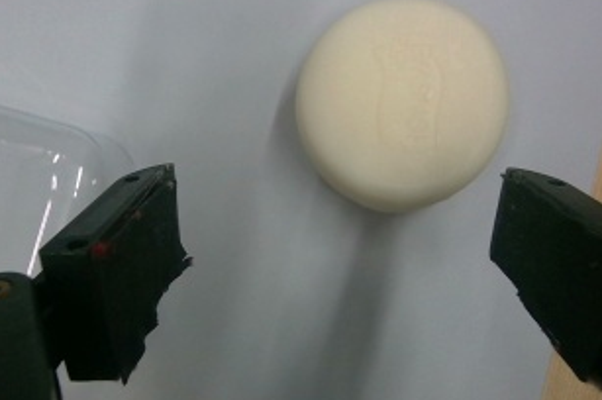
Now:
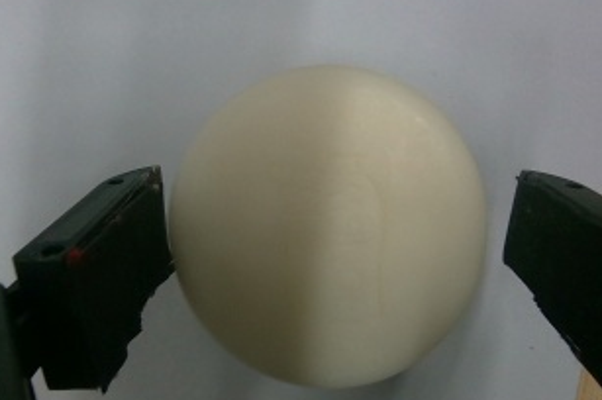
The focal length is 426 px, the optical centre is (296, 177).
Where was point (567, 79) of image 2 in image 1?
[574, 46]
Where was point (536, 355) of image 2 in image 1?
hidden
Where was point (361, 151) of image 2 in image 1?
[429, 45]
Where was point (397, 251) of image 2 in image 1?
[446, 111]
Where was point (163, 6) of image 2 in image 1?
out of view
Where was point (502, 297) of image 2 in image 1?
hidden
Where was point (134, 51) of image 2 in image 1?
out of view
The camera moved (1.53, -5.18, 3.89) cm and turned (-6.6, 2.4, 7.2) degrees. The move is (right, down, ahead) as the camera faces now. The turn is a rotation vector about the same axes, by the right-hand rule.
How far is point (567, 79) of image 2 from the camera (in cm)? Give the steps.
Same point in image 1: (574, 46)
Lens distortion: small
With the camera's turn undone = (574, 46) rotated by (6.6, -2.4, -7.2) degrees = (540, -40)
Parallax in y = -40 - 79 = -119 px
Pixels from centre = -40 - 177 = -217 px
Depth = (focal length · move down - pixels from centre · move ahead) / parallax = (426 · (-5.18) - (-217) · 3.89) / (-119) = (-2206.68 - (-844.13)) / (-119) = -1362.55 / (-119) = 11.4 cm
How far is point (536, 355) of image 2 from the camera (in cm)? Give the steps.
Same point in image 1: hidden, so can't triangulate
Depth ≈ 11.8 cm
